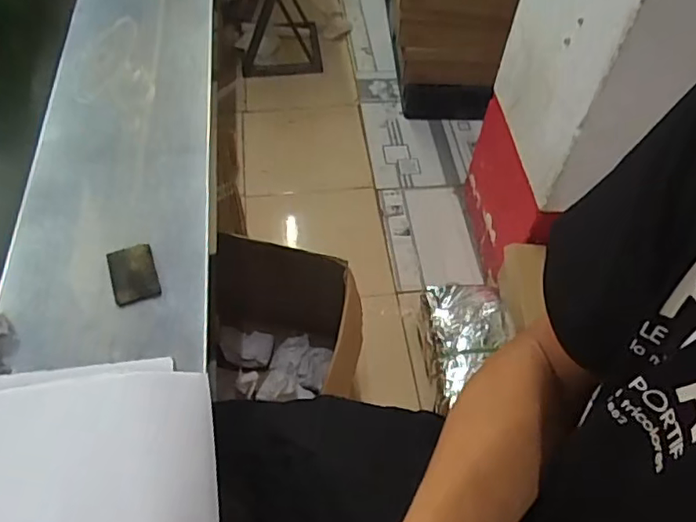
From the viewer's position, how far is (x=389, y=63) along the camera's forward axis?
2.402m

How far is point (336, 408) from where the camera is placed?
595 mm

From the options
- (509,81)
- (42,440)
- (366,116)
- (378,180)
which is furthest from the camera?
(366,116)

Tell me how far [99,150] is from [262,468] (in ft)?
1.577

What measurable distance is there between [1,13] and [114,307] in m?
0.895

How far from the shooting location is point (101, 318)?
0.617 metres

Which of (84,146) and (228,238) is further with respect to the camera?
(228,238)

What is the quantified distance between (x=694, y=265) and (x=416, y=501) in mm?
203

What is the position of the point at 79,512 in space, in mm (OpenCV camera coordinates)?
(-235, 220, 501)

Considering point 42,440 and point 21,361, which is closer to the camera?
point 42,440

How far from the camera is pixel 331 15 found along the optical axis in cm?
241.6

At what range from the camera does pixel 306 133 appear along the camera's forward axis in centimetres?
198.7

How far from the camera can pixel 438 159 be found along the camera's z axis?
1942 mm

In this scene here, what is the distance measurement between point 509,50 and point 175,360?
1105 mm

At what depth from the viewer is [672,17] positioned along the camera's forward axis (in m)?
0.870

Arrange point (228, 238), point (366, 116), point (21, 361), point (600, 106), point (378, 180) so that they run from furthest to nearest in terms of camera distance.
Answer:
point (366, 116) > point (378, 180) > point (228, 238) > point (600, 106) > point (21, 361)

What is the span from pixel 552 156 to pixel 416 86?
2.611 ft

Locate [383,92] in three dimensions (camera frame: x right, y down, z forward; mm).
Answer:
(134, -632, 2149)

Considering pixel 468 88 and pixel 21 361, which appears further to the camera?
pixel 468 88

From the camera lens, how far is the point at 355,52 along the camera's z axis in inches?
88.84

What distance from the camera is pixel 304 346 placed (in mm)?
1396

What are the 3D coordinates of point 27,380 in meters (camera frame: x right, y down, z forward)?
(-0.304, 0.113, 0.542)

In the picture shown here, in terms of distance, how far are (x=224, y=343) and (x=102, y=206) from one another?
747 mm
